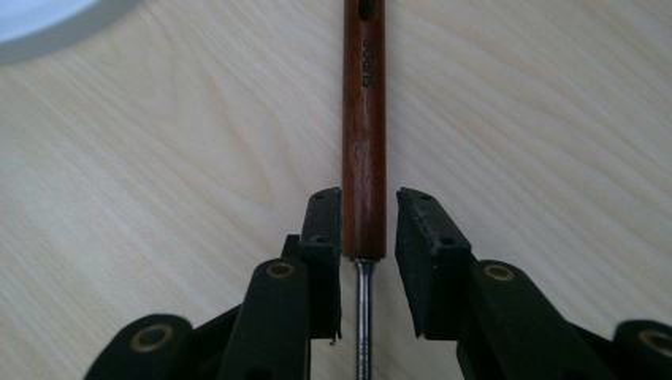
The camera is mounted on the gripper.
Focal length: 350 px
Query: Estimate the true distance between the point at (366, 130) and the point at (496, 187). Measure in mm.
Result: About 66mm
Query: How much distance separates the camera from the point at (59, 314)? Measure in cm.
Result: About 13.6cm
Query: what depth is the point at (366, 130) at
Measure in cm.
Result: About 13.3cm
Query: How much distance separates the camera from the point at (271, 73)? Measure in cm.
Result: About 15.6cm
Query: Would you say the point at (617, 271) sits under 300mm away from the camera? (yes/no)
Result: Yes
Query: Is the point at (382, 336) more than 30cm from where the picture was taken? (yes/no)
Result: No
